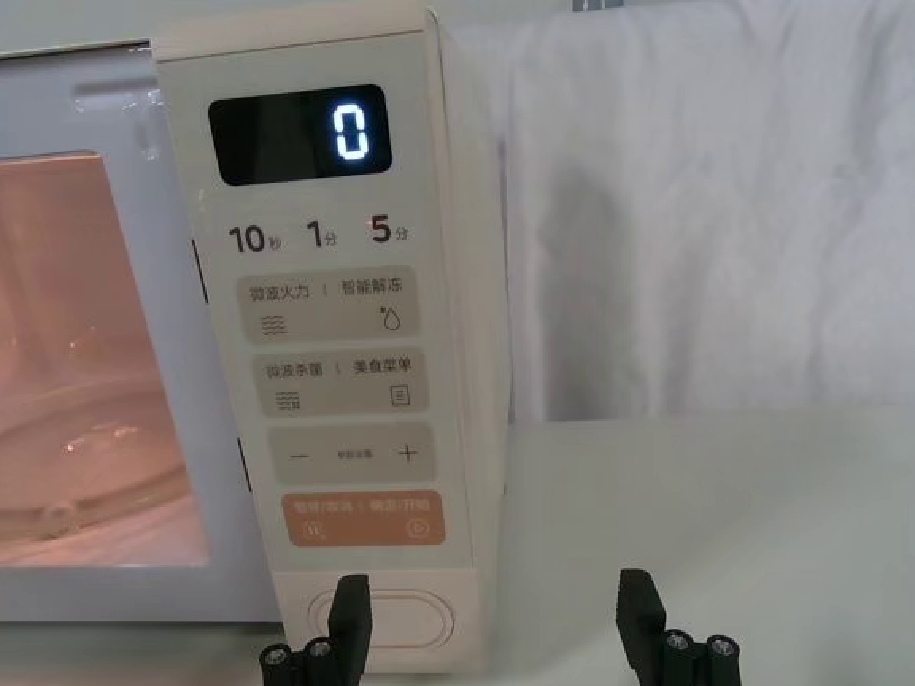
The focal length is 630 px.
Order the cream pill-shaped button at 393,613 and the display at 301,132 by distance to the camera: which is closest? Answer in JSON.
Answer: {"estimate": "display"}
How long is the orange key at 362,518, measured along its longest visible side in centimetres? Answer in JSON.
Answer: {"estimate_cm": 5.8}
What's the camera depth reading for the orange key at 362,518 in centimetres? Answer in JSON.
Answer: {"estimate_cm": 22.7}
